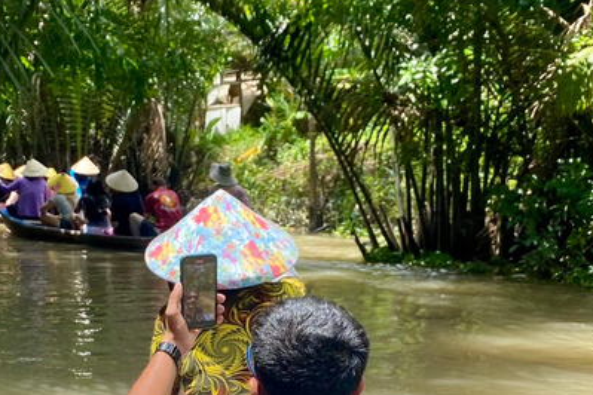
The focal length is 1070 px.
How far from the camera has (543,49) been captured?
37.4ft

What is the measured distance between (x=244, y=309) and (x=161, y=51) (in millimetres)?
12477

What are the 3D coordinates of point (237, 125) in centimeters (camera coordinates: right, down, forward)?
(-156, -188, 2816)

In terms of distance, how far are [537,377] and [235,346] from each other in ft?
13.4

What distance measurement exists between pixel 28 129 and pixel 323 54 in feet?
37.9

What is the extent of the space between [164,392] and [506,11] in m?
9.50

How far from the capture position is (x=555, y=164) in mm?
12530

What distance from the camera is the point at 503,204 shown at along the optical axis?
12507 mm

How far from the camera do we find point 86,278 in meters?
11.5

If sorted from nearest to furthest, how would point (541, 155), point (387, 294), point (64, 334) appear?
point (64, 334) → point (387, 294) → point (541, 155)

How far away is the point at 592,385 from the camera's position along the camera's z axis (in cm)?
637

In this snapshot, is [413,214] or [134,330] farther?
[413,214]

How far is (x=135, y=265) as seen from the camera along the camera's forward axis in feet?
42.4

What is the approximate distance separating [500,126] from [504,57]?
1.25 m

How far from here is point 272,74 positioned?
45.4 feet

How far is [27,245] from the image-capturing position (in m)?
16.2

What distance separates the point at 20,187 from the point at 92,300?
8585 millimetres

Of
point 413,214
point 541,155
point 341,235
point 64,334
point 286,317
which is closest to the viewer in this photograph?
point 286,317

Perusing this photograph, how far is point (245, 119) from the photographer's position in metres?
28.1

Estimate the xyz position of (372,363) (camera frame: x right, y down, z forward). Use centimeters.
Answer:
(48, 105, 680)

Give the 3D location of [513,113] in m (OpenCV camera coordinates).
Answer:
(2.51, -0.97, 12.65)

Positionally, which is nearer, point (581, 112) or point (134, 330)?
point (134, 330)
